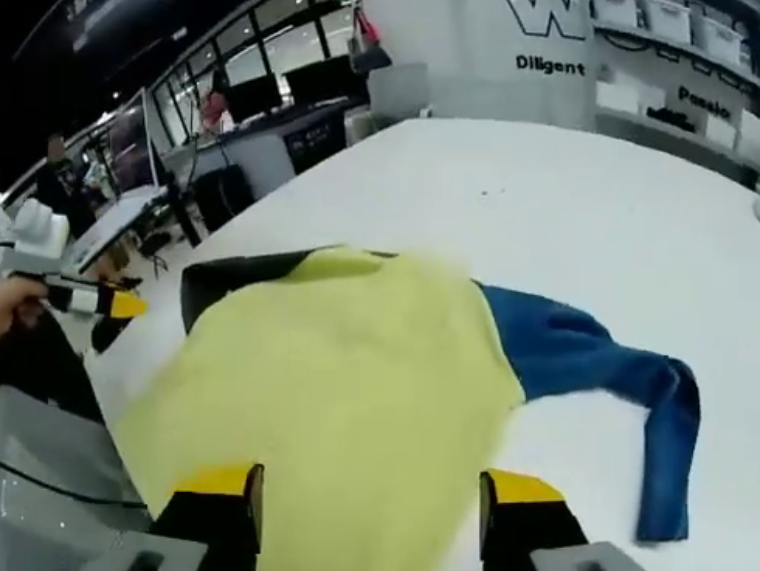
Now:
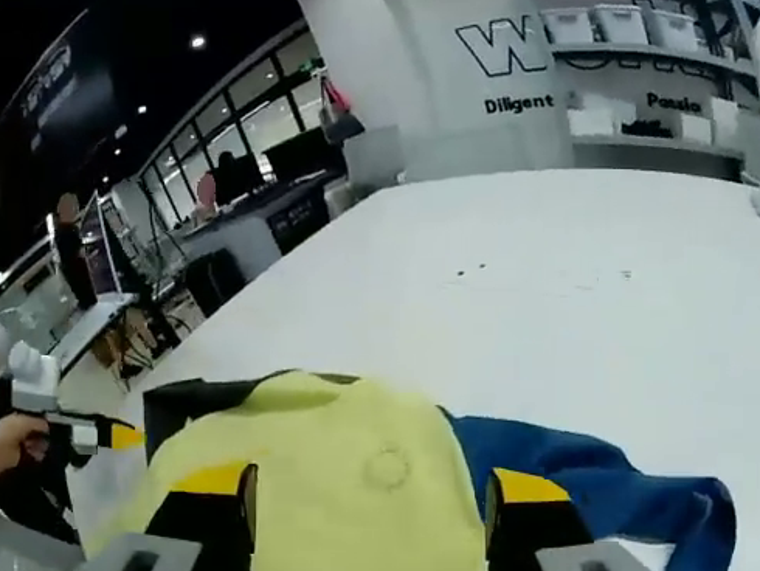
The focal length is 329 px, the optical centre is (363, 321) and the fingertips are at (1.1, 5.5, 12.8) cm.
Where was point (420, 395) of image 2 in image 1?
[457, 270]
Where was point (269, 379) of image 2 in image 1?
[315, 251]
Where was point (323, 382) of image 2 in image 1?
[367, 254]
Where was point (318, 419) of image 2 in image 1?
[361, 285]
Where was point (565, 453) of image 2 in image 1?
[564, 318]
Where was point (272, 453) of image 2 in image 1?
[317, 313]
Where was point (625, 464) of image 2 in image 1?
[609, 339]
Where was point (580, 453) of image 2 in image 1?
[576, 321]
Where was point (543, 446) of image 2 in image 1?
[548, 311]
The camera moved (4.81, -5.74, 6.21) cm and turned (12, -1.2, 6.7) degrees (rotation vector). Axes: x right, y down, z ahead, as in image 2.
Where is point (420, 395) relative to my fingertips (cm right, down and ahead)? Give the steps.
In image 1: (457, 270)
Lens distortion: small
With the camera's turn undone = (457, 270) rotated by (-12, 1.2, -6.7) degrees = (461, 328)
Parallax in y = 328 - 395 = -67 px
Pixels from centre = 328 - 321 = 7 px
Depth = (focal length * move down - pixels from centre * move ahead) / parallax = (329 * (-5.74) - 7 * 6.21) / (-67) = (-1888.46 - 43.47) / (-67) = -1931.93 / (-67) = 28.8 cm
Right of the camera: about 5.2 cm
Down from the camera: about 6.7 cm
Offset = (right, down, depth) - fingertips = (5.2, 6.7, 28.8) - (1.1, 5.5, 12.8) = (4.1, 1.2, 16.0) cm
Between the fingers? no
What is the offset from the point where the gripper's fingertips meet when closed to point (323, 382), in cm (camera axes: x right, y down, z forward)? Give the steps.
In image 1: (367, 254)
Lens distortion: small
With the camera's turn undone = (367, 254) rotated by (-12, 1.2, -6.7) degrees = (370, 323)
Parallax in y = 323 - 382 = -59 px
Pixels from centre = 323 - 321 = 2 px
Depth = (focal length * move down - pixels from centre * move ahead) / parallax = (329 * (-5.74) - 2 * 6.21) / (-59) = (-1888.46 - 12.42) / (-59) = -1900.88 / (-59) = 32.2 cm
Right of the camera: about -4.0 cm
Down from the camera: about 6.1 cm
Offset = (right, down, depth) - fingertips = (-4.0, 6.1, 32.2) - (1.1, 5.5, 12.8) = (-5.1, 0.6, 19.4) cm
Between the fingers? no
